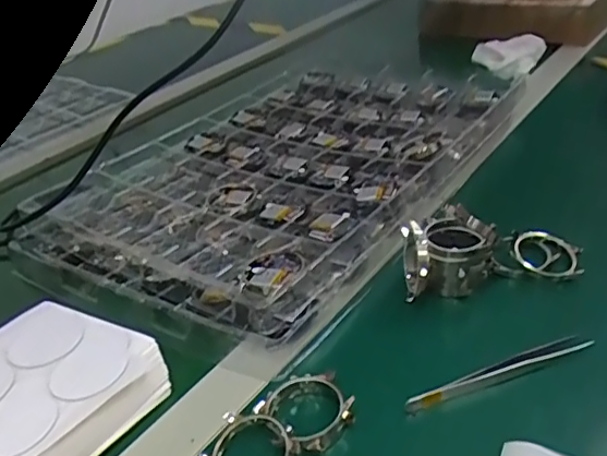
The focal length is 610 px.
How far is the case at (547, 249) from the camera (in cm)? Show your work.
Edge pixels: (512, 242), (583, 271)
True size ≈ 5.8 cm
Apparent size = √((583 - 512)² + (271 - 242)²) = 77 px
Distance from the camera = focal length × true size / apparent size = 610 × 5.8 / 77 = 45.9 cm
